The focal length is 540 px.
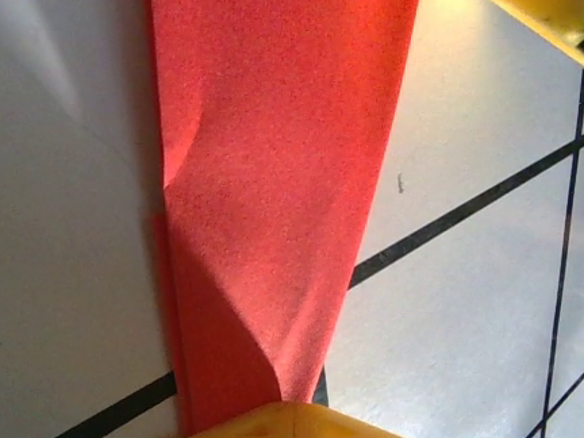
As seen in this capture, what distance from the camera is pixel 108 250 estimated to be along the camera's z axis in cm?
6.4

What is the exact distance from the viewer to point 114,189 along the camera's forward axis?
63 millimetres

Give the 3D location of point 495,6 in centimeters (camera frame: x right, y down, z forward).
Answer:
(4.0, -4.1, 10.6)

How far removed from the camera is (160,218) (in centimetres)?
6.8

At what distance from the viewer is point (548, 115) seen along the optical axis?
0.430ft

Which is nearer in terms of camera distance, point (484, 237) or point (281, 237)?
point (281, 237)

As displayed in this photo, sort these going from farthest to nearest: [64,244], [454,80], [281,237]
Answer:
1. [454,80]
2. [281,237]
3. [64,244]

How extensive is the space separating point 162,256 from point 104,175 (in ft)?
0.045

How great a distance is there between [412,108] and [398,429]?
7.2 centimetres

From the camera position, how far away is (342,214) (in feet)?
0.290

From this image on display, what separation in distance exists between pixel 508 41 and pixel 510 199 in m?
0.037

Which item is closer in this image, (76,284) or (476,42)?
(76,284)

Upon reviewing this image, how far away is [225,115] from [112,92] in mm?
15

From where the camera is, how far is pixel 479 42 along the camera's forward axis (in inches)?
4.13

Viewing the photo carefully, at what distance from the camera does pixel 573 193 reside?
0.154 meters

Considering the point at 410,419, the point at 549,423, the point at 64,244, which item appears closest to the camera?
the point at 64,244

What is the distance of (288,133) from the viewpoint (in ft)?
0.252

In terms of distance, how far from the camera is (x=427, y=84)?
9.8cm

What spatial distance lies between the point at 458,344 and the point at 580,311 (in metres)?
0.078

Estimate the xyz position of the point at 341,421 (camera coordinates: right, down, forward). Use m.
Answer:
(0.008, 0.031, 0.082)

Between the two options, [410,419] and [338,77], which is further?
[410,419]

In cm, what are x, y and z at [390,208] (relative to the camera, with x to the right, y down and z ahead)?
(1.8, -0.2, 9.9)
